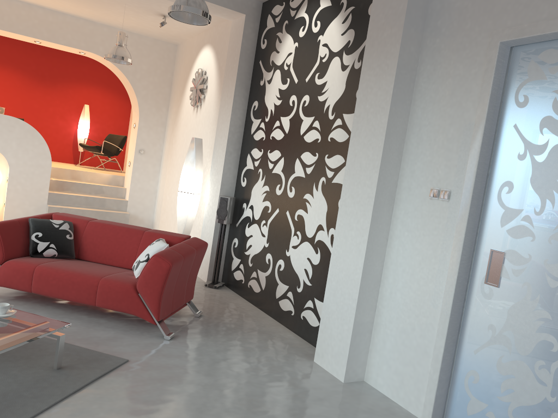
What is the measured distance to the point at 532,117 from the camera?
2845 millimetres

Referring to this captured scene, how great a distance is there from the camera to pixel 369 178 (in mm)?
3586

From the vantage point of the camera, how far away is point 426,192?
11.0 feet

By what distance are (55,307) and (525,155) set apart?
3.91 meters

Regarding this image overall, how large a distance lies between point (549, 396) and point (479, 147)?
147 centimetres

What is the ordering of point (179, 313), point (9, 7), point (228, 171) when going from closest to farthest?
point (179, 313), point (228, 171), point (9, 7)

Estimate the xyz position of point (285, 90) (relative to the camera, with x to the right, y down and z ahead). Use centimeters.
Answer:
(7, -128, 519)

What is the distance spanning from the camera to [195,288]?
18.6 feet

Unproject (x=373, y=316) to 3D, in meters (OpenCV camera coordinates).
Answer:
(0.72, 0.82, 3.68)

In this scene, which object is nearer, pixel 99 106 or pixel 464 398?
pixel 464 398

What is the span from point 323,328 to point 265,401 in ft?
3.03

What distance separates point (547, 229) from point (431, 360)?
1.11 meters

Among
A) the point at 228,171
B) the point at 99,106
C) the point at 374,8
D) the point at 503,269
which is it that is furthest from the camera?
the point at 99,106

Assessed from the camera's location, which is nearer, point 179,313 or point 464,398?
point 464,398

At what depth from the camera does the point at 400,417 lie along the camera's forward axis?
320 cm

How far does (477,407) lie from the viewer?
2.97m

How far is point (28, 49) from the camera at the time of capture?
10161mm

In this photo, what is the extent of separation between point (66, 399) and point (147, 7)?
221 inches

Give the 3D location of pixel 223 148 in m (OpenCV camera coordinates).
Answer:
(-0.69, -0.75, 5.98)

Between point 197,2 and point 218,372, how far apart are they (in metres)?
3.03

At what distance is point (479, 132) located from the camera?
9.90ft

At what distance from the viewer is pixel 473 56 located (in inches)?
123

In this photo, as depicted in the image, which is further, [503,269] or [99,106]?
[99,106]
